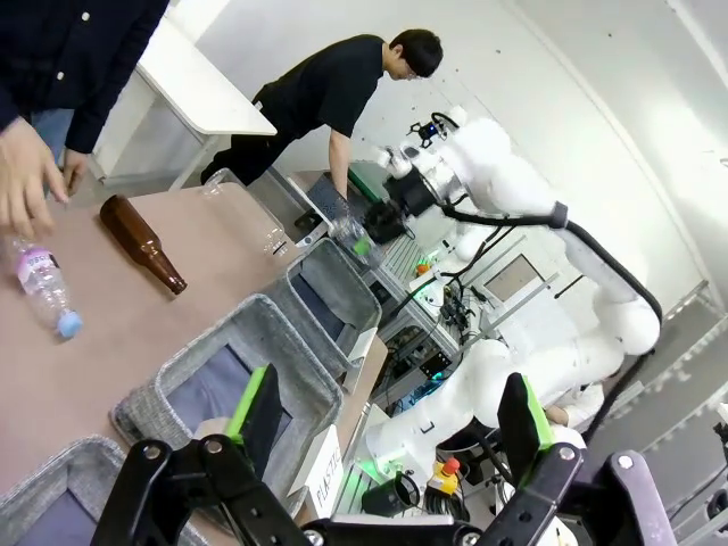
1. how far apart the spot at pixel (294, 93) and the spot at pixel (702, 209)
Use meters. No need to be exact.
2.9 meters
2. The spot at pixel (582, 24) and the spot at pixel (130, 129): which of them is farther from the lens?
the spot at pixel (582, 24)
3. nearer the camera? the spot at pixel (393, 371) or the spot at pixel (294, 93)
the spot at pixel (294, 93)
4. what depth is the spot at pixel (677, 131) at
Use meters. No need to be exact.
2.1 meters
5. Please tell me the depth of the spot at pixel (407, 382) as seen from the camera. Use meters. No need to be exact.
2.1 meters
